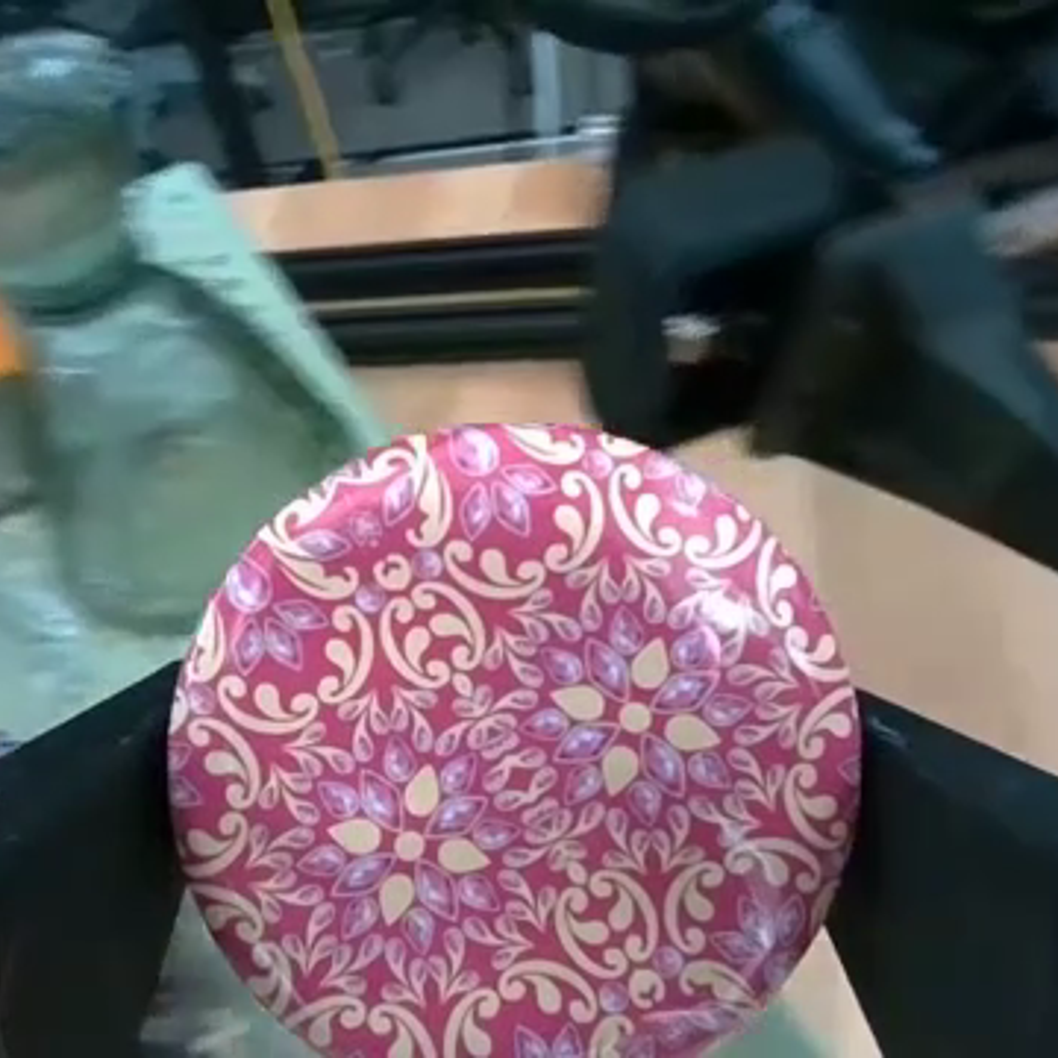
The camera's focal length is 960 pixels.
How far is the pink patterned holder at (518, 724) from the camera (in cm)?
8.4
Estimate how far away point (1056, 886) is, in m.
0.064
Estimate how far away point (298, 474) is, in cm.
18.7
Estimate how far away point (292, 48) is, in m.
2.445
